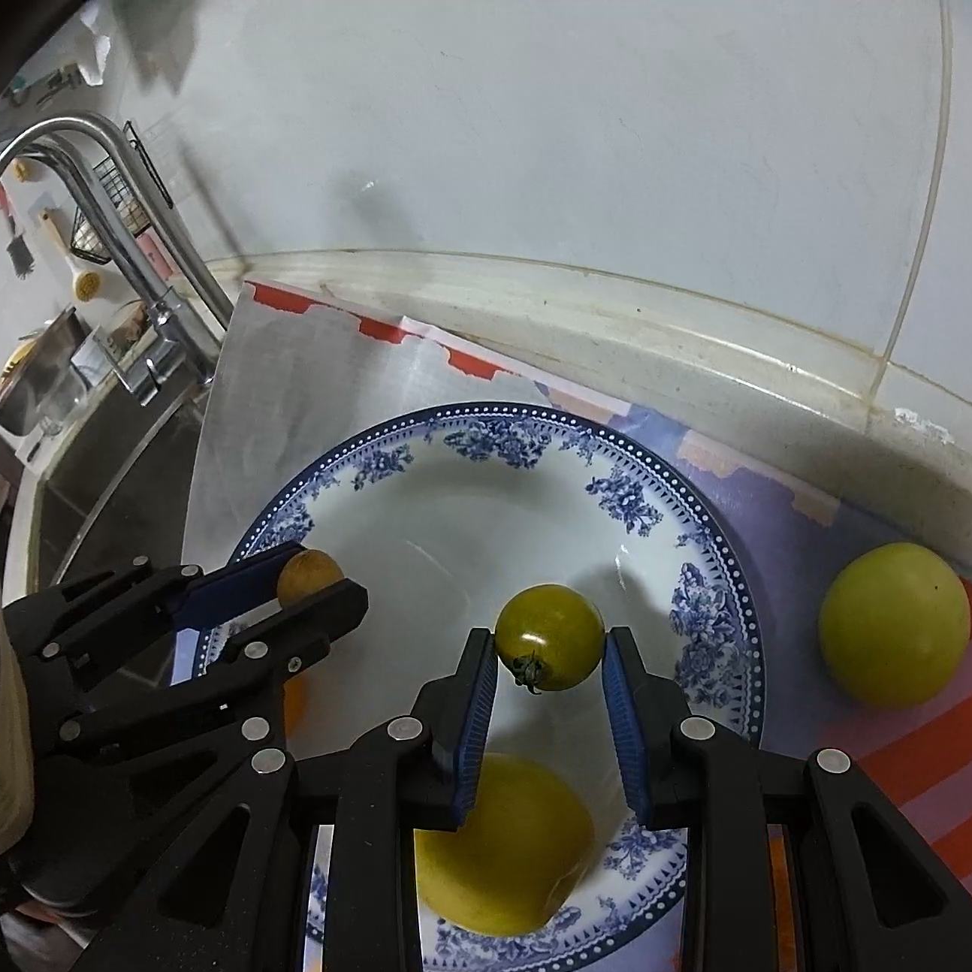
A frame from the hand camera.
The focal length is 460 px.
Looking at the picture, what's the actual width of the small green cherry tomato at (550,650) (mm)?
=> 27 millimetres, roughly.
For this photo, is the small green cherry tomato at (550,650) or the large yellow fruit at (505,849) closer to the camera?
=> The large yellow fruit is nearer.
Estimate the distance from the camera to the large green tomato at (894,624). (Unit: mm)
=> Estimated at 91 millimetres.
